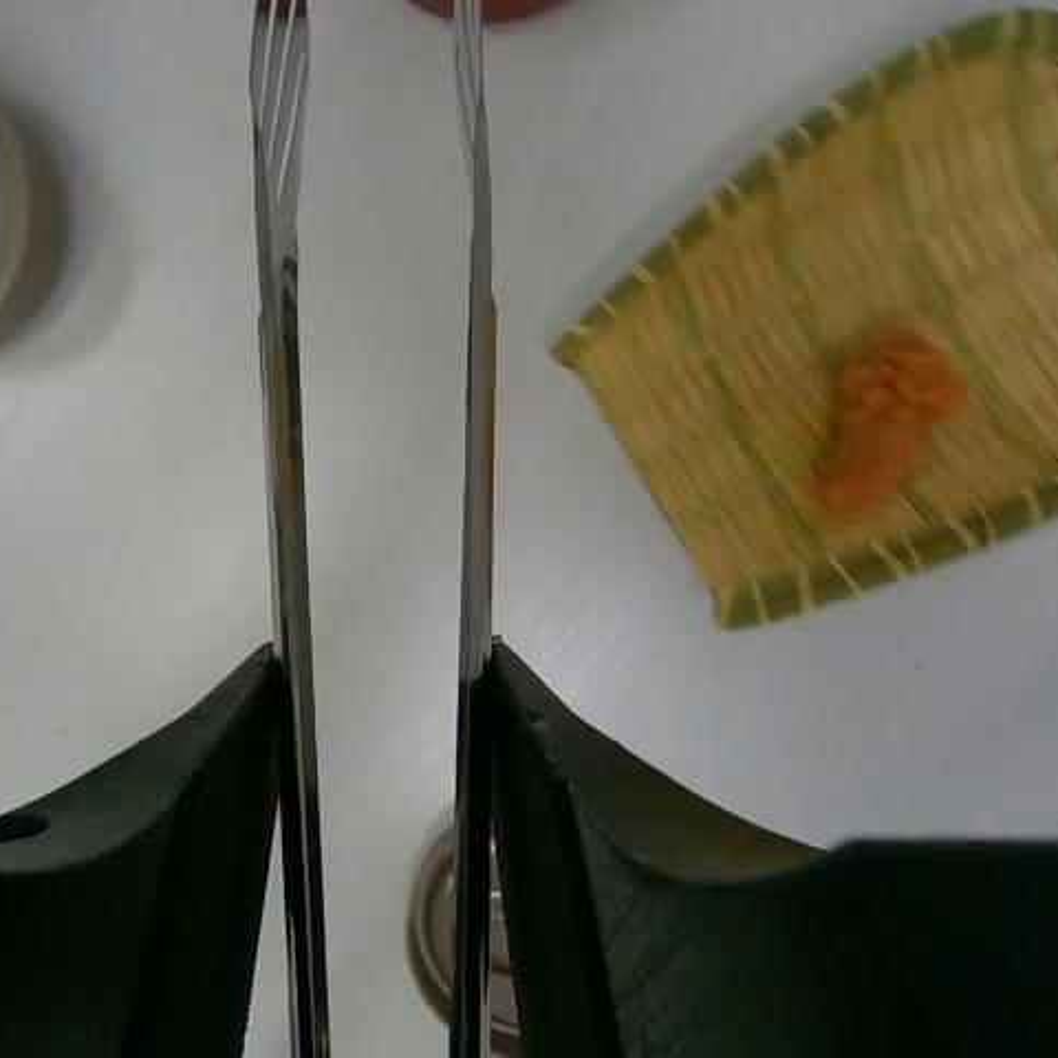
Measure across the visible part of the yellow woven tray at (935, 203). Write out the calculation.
True size ~ 16.3 cm
Edges: (792, 131), (1030, 525)
Apparent size = sqrt((1030 - 792)**2 + (525 - 131)**2) = 460 px
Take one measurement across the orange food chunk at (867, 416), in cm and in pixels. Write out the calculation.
True size ~ 3.7 cm
Edges: (837, 391), (919, 459)
Apparent size = sqrt((919 - 837)**2 + (459 - 391)**2) = 107 px
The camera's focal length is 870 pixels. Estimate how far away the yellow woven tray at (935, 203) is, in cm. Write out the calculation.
Depth = focal length * true size / apparent size = 870 * 16.3 / 460 = 30.8 cm
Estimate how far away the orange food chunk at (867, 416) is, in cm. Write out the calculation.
Depth = focal length * true size / apparent size = 870 * 3.7 / 107 = 30.1 cm
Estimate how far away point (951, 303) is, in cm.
32.2
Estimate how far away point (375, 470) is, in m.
0.36
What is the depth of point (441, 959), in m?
0.37
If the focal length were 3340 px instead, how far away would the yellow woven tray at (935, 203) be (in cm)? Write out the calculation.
Depth = focal length * true size / apparent size = 3340 * 16.3 / 460 = 118.4 cm
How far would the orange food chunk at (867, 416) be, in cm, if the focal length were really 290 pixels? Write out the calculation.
Depth = focal length * true size / apparent size = 290 * 3.7 / 107 = 10.0 cm
